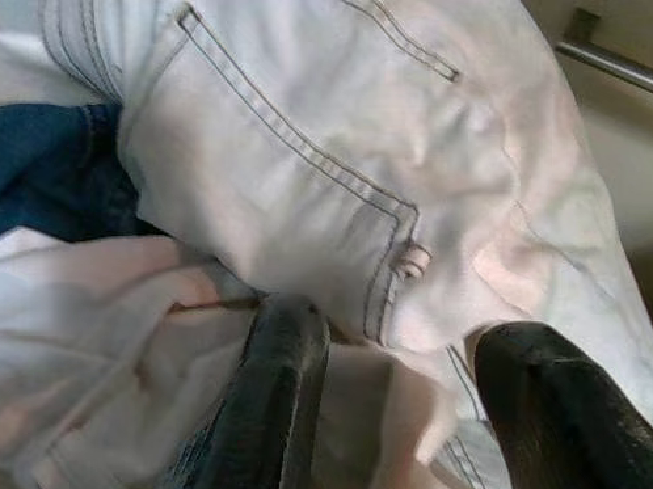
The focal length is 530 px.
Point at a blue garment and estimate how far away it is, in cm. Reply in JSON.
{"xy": [36, 167], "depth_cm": 21.0}
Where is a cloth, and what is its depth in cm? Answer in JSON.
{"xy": [72, 400], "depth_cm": 17.1}
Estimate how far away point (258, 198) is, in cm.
18.9
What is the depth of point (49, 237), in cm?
20.1
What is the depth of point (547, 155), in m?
0.261
